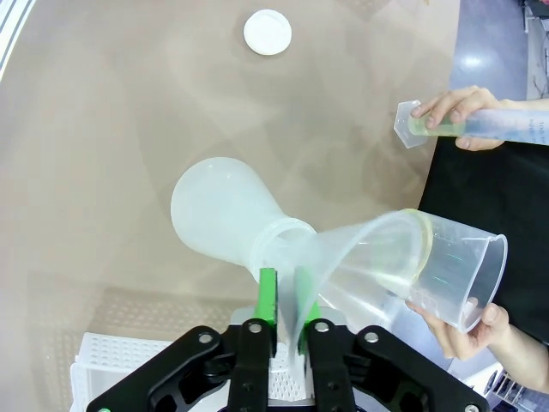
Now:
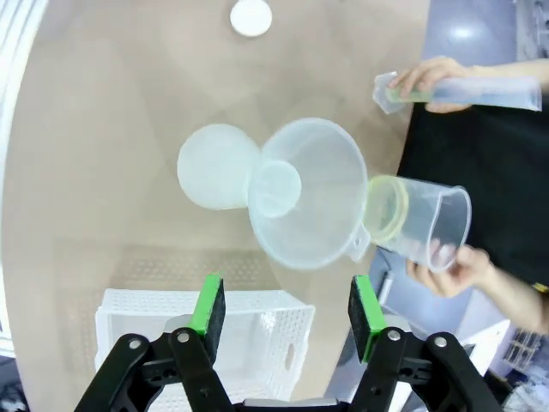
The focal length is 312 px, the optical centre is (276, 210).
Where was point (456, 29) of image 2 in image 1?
[469, 57]
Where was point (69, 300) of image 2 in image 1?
[45, 340]
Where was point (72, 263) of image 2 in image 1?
[48, 301]
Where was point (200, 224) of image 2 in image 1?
[193, 269]
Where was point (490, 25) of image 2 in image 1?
[501, 54]
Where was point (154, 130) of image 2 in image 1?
[145, 159]
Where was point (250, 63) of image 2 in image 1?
[261, 86]
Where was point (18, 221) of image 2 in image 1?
out of view
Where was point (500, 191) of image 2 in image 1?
[524, 241]
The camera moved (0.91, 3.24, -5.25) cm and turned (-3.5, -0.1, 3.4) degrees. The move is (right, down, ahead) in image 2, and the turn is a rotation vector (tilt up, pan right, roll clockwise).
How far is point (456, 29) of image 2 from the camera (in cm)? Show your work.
Match in image 1: (469, 57)
Lens distortion: too large to triangulate
Estimated depth ≈ 187.8 cm
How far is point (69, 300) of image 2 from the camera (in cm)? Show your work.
Match in image 1: (45, 340)
Lens distortion: too large to triangulate
Estimated depth ≈ 33.0 cm
